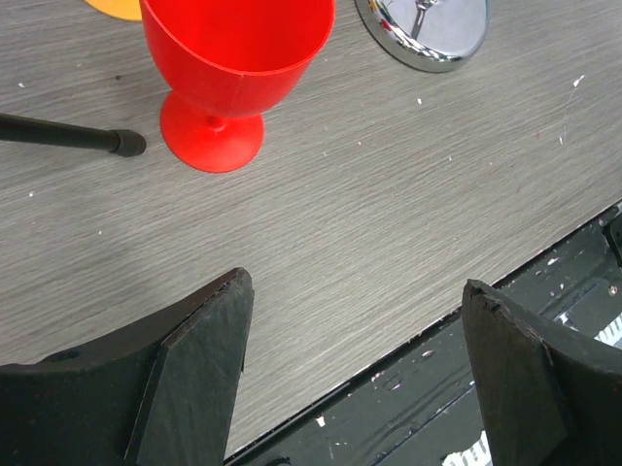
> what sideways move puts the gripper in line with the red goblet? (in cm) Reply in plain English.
Should be 7.5 cm to the left.
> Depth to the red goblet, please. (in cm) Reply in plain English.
It's 24.7 cm away.
